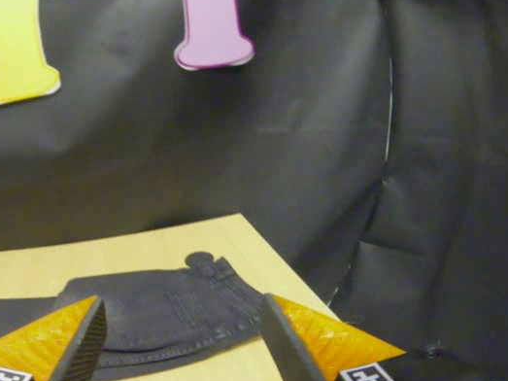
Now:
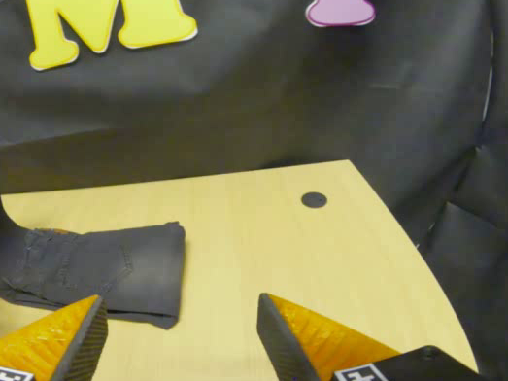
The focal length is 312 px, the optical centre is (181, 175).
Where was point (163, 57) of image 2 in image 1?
[27, 113]
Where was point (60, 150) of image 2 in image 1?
out of view
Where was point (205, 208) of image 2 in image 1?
[81, 275]
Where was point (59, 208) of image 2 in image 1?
out of view
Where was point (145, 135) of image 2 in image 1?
[13, 198]
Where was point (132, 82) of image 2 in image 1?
out of view
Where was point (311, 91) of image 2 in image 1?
[185, 141]
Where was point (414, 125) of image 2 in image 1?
[306, 165]
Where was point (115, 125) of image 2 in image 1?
out of view
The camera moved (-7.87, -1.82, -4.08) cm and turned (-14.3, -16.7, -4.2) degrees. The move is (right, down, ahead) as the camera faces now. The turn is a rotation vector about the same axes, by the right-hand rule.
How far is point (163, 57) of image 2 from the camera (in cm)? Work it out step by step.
Match in image 1: (27, 113)
Lens distortion: too large to triangulate
Depth ≈ 56.8 cm
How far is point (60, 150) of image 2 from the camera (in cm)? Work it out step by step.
Match in image 1: out of view, so can't triangulate
Depth ≈ 67.0 cm
